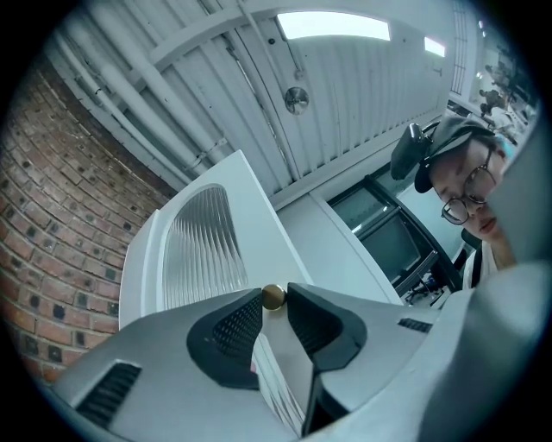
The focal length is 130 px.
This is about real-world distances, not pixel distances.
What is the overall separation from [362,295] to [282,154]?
1711mm

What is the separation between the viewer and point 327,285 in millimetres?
1158

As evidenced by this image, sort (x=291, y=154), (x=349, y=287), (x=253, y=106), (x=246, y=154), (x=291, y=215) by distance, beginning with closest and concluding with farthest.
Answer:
(x=253, y=106), (x=349, y=287), (x=246, y=154), (x=291, y=154), (x=291, y=215)

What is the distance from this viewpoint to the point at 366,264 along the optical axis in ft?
3.592

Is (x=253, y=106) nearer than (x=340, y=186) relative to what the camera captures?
Yes

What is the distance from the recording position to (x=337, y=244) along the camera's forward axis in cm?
130.5

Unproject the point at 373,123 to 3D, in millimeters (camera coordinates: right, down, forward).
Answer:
(1514, -1523, 1449)

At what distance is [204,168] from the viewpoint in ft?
2.775

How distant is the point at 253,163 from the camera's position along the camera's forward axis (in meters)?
1.378

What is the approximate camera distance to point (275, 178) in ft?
5.413

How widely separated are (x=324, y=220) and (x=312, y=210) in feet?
0.706

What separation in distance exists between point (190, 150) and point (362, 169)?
2.162 metres

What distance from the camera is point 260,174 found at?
1.526 metres

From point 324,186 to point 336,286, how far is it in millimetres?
1273

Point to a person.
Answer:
(467, 186)

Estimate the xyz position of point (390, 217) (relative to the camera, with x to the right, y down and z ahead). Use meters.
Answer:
(1.583, -0.042, 1.471)

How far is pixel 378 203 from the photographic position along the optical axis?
1724mm

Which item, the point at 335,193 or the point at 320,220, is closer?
the point at 320,220

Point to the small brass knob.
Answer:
(272,297)
